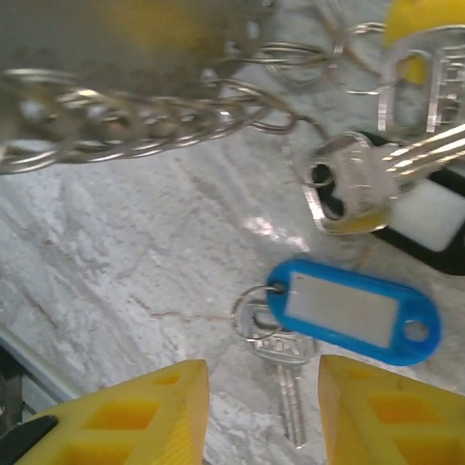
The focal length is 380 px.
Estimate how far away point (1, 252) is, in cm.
19.4
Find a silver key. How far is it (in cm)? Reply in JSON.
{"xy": [285, 351], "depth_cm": 12.1}
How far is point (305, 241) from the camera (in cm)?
10.8
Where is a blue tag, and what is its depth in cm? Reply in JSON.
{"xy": [385, 320], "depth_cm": 10.0}
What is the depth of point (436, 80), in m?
0.08
